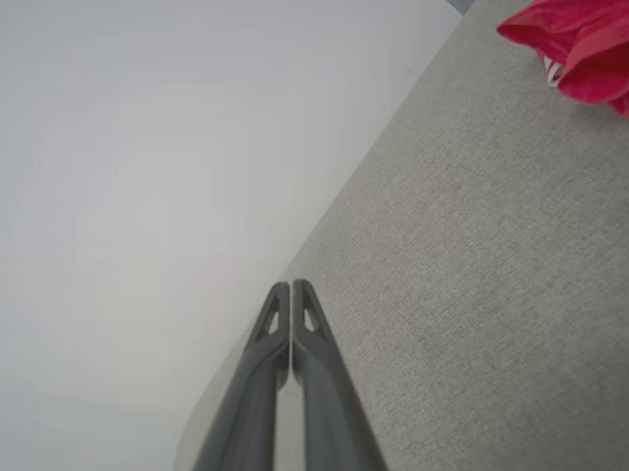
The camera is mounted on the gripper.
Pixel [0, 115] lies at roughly 40.8 centimetres from the camera.
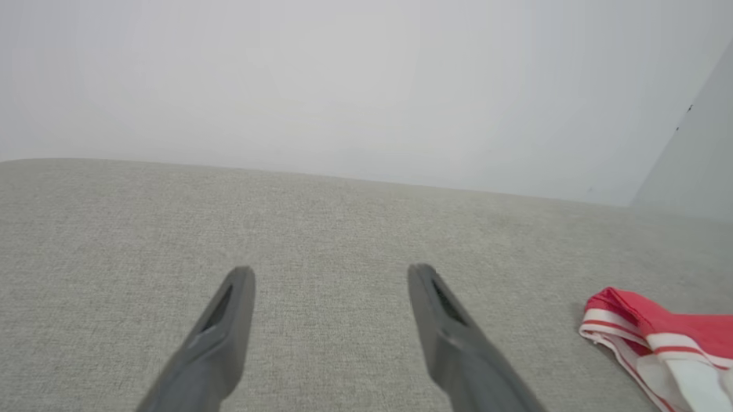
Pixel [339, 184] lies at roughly 42.6 centimetres from the camera.
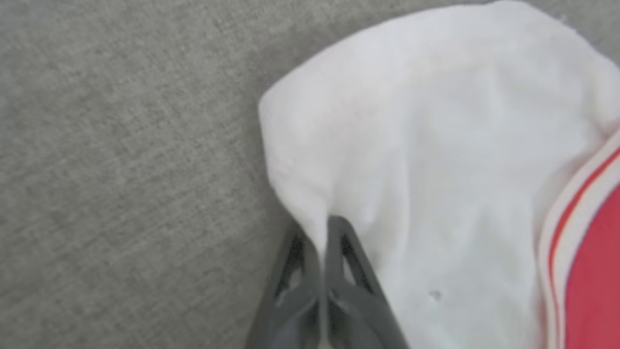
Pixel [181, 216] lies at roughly 10.7 centimetres from the camera.
